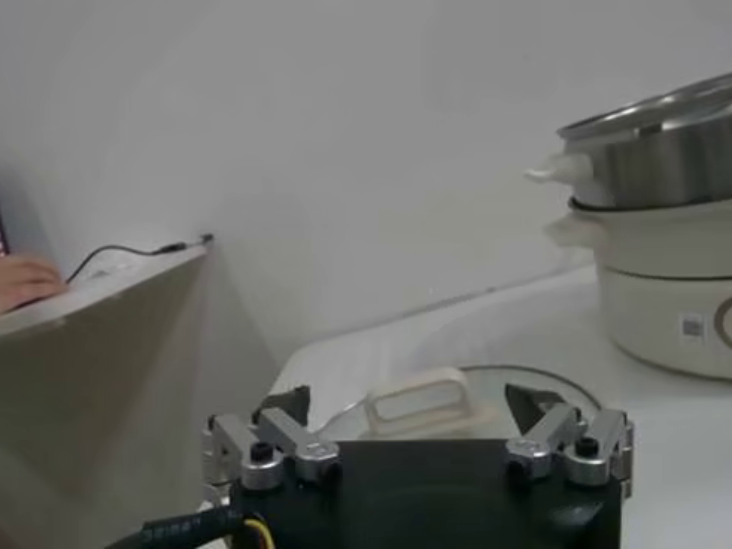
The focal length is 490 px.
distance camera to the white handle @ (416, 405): 43.9 centimeters
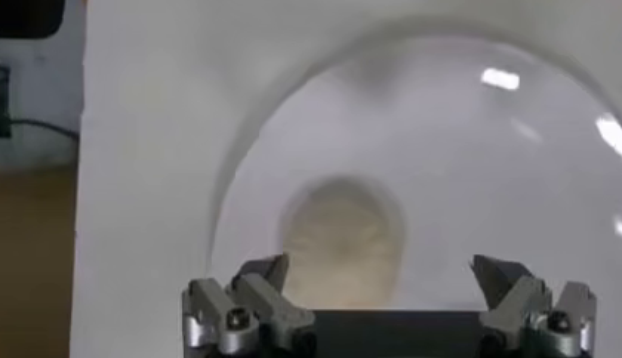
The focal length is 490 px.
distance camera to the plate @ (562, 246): 33.8 centimeters
